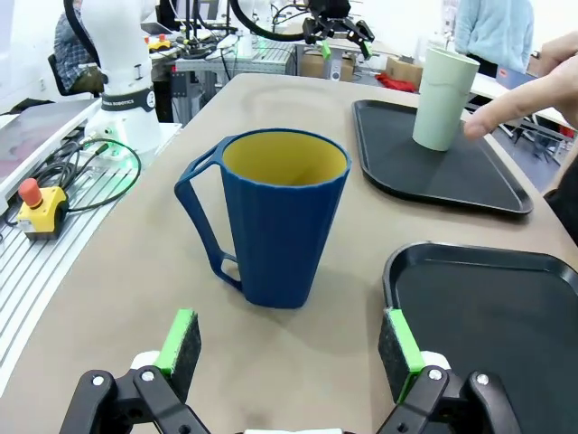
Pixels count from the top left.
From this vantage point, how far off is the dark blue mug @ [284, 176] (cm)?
23.3 cm
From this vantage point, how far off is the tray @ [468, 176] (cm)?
43.0 cm
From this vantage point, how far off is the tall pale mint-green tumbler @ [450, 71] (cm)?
39.8 cm
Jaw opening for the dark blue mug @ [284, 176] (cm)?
10.1 cm
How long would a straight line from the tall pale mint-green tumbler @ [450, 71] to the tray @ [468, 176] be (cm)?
15.7 cm
